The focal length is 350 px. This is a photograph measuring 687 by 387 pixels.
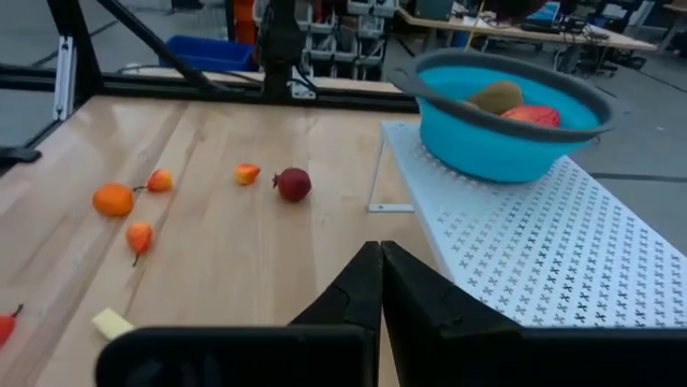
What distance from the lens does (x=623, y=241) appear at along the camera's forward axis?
302mm

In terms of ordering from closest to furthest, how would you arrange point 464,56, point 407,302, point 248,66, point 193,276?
1. point 407,302
2. point 193,276
3. point 464,56
4. point 248,66

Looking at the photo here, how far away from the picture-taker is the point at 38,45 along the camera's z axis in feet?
8.95

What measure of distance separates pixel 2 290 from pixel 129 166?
22.8cm

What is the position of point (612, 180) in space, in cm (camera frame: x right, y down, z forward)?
(182.4, -11.0, 236.1)

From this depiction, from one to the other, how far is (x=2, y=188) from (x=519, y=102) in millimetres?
652

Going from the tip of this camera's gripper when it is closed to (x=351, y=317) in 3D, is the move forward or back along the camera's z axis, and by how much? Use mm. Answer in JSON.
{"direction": "back", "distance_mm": 48}

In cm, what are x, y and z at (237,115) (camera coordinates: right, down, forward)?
(-21.6, -16.0, 69.3)

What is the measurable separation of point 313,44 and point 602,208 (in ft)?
7.10

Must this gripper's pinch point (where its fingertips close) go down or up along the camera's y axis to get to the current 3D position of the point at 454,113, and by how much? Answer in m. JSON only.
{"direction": "up", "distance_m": 0.089}

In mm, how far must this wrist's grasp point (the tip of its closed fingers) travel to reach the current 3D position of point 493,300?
162

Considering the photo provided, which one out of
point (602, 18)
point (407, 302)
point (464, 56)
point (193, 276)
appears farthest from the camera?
point (602, 18)

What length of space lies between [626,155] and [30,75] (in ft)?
11.20

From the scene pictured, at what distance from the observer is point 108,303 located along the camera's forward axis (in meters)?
0.35

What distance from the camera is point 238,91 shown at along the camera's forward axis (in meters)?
0.73

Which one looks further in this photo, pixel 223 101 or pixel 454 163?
pixel 223 101

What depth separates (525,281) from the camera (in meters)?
0.25

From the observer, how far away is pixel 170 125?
63.2 cm

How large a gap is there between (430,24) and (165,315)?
2191 mm

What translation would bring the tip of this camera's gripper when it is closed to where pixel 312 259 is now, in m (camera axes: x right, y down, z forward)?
(-0.051, 0.059, 0.314)

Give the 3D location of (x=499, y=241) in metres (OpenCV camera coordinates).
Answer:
(0.125, 0.037, 0.283)

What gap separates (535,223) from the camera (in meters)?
0.31

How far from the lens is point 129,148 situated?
21.98 inches

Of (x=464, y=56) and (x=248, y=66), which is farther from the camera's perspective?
(x=248, y=66)

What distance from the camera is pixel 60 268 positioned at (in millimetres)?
371

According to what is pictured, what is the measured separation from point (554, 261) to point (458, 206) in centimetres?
8.6

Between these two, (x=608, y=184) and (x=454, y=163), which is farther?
(x=608, y=184)
